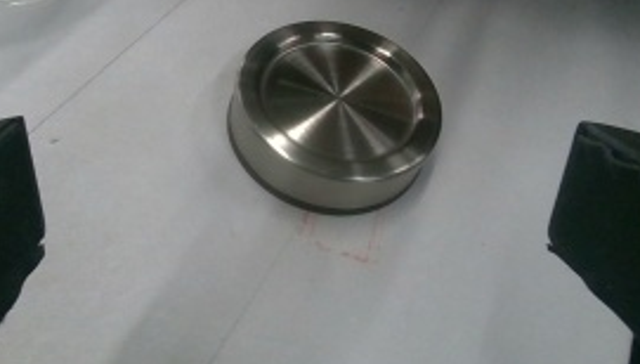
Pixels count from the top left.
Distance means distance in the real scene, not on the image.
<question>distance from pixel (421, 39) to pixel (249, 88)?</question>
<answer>Roughly 9.9 cm.</answer>
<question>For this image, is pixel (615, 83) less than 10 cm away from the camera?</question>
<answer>no</answer>
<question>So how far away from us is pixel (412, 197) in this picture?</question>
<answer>About 18.4 cm.</answer>
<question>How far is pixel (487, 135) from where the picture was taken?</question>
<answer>20.9 cm.</answer>
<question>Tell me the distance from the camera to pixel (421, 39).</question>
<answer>23.2 cm or so.</answer>
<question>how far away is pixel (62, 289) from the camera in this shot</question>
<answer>Depth: 13.8 cm.</answer>
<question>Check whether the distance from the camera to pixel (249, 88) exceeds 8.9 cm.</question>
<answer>yes</answer>
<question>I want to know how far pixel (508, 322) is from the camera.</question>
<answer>Pixel (508, 322) sits about 16.7 cm away.</answer>
